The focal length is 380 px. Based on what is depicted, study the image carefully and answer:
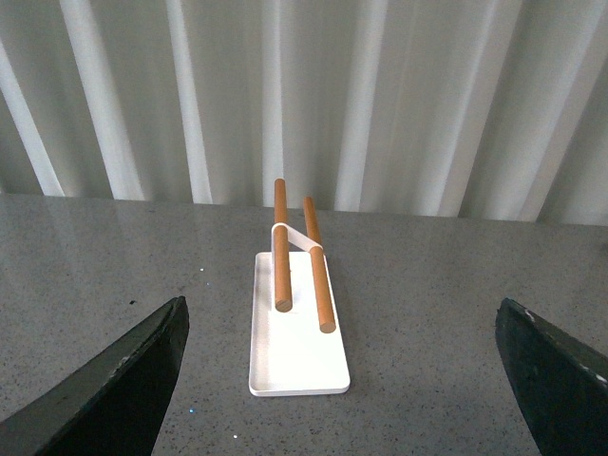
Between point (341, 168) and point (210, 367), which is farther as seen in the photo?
point (341, 168)

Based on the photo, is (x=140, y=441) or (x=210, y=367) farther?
(x=210, y=367)

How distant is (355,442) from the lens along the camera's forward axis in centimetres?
34.2

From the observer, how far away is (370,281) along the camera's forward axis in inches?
21.70

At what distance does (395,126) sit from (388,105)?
43mm

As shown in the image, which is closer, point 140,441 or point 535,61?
point 140,441

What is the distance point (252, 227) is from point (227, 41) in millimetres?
306

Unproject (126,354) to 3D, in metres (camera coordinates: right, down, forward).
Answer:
(-0.035, 0.024, 0.074)

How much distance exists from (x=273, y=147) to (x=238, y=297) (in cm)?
29.0

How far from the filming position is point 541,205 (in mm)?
729

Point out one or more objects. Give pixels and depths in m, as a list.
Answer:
- white tray (296,361): 0.417 m

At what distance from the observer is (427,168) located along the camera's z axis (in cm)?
70.5

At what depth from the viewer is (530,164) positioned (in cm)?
66.2

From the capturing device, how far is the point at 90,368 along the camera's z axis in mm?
71

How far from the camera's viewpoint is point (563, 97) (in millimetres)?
584

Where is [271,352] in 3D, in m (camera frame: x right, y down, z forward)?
(-0.037, 0.134, 0.427)

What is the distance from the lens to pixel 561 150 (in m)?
0.647

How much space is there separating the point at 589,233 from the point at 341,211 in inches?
18.33
